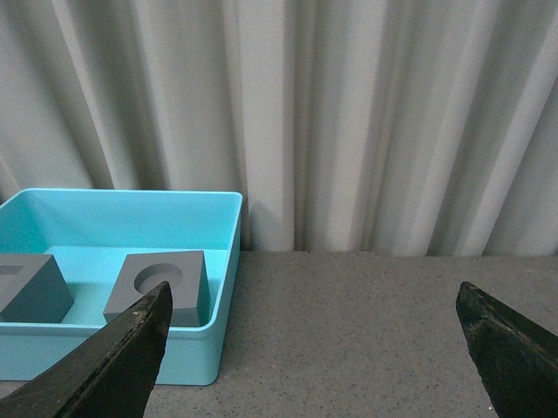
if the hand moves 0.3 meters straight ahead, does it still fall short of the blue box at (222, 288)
no
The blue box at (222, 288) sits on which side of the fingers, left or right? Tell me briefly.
Looks like left.
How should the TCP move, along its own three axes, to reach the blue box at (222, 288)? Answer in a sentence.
Move the gripper 0.065 meters left, 0.168 meters down and 0.185 meters forward.
